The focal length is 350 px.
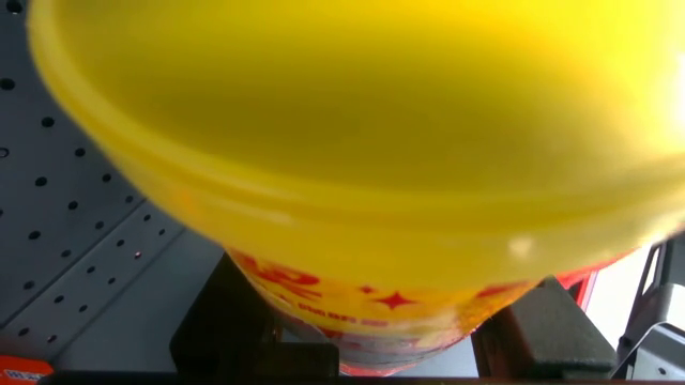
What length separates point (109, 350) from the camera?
25.1 centimetres

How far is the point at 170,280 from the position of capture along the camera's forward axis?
280 mm

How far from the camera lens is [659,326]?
35.5 cm

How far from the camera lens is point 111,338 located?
25.6 centimetres

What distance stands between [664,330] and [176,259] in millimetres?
479

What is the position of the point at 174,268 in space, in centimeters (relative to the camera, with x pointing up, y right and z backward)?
(-5.9, -13.7, -28.6)

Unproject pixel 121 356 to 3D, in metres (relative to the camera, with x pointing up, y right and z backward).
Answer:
(-0.116, -0.160, -0.250)

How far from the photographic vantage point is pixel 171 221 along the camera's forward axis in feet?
0.948

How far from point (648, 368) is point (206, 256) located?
1.492 ft

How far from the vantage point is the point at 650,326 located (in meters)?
0.360

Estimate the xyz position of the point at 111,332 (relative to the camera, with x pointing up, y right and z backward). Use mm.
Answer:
(-101, -172, -258)

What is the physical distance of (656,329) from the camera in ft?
1.171

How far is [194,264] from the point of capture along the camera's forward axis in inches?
11.38

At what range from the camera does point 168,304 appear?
27.1cm
